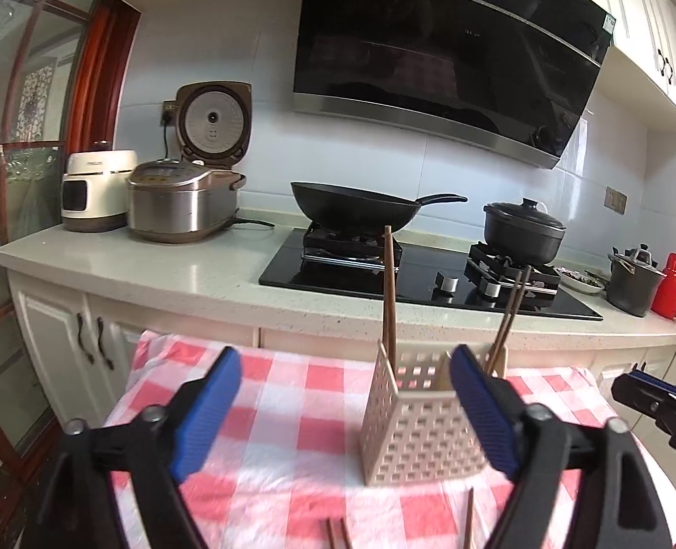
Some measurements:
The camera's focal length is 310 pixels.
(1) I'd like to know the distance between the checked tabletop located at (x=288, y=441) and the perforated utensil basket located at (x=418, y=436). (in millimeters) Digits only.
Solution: 163
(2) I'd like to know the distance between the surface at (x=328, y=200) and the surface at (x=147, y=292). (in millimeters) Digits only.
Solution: 389
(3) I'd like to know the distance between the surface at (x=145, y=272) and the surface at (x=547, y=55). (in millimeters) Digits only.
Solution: 1148
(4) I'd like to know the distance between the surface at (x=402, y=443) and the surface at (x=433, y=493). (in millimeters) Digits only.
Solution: 103
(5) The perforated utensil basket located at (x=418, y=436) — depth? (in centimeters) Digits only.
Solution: 24.5
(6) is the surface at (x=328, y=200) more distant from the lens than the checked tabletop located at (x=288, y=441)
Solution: yes
